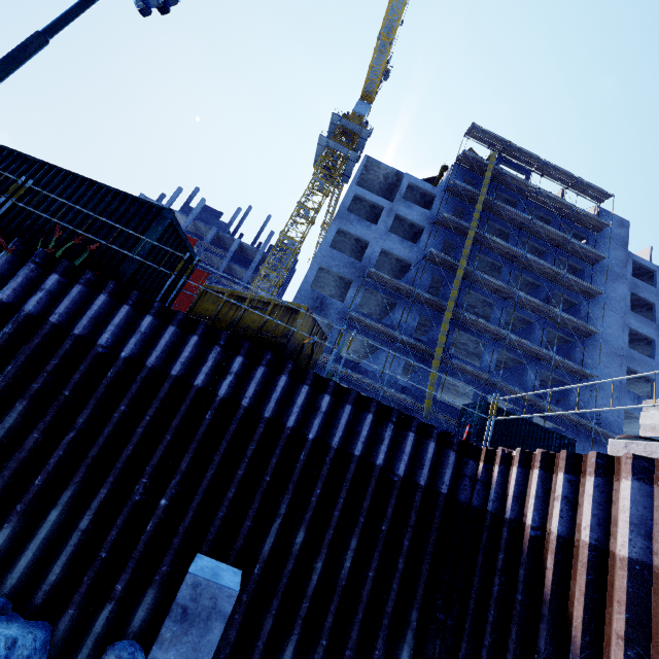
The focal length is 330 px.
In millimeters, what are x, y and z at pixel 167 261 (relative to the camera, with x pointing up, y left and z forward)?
(1942, 4599, 9344)

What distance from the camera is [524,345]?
2609cm

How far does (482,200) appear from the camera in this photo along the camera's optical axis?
28203mm

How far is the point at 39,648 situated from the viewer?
4.79m

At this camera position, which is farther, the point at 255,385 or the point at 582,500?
the point at 255,385

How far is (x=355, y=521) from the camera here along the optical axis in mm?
6363

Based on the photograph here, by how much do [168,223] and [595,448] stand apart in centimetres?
3278

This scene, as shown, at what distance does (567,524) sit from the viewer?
191 inches

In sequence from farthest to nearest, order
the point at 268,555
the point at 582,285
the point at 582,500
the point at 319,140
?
1. the point at 319,140
2. the point at 582,285
3. the point at 268,555
4. the point at 582,500

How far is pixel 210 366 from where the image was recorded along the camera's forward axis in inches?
263

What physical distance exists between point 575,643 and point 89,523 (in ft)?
23.7

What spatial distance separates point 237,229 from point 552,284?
50735 mm

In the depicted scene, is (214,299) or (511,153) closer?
(214,299)

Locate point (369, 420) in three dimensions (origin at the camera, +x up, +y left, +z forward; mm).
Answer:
(-1929, -839, 6977)

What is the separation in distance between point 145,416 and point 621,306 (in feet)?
131

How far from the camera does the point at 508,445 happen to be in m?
19.0

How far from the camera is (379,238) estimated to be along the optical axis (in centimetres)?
2781

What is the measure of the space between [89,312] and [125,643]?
5.59m

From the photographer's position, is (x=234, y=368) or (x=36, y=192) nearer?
(x=234, y=368)

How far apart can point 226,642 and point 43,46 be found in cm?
1504

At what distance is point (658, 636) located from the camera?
3.49 metres

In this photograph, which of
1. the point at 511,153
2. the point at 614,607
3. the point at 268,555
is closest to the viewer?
the point at 614,607

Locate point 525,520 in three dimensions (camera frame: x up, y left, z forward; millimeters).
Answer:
(-3254, -3342, 5613)
